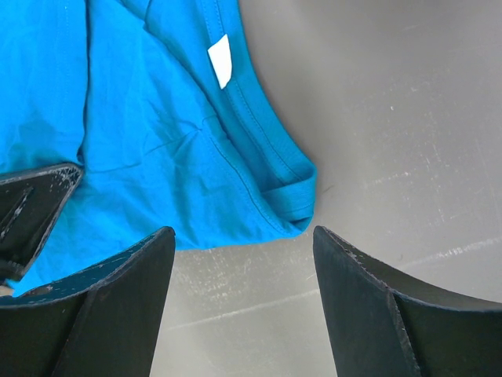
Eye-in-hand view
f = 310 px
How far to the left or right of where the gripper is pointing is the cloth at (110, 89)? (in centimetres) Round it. 10 to the left
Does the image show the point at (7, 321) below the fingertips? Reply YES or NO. YES.
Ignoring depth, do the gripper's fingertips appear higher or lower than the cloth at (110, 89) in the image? Lower.
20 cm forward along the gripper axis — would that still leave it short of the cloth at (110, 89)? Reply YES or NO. NO.
